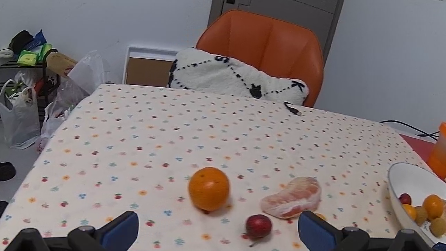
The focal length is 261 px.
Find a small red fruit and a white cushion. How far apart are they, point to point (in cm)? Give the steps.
Small red fruit: at (258, 225), depth ~ 22.0 cm
White cushion: at (236, 76), depth ~ 82.4 cm
Difference in the image plane ~ 31.2 cm
Depth difference = 82.4 - 22.0 = 60.4 cm
Total distance = sqrt(difference in the image plane**2 + depth difference**2) = sqrt(31.2**2 + 60.4**2) = 68.0 cm
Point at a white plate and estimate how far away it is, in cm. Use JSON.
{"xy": [407, 179], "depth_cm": 33.7}
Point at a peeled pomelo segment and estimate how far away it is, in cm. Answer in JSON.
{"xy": [293, 203], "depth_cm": 25.9}
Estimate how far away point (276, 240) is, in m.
0.235
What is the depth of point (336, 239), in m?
0.097
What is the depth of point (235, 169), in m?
0.314
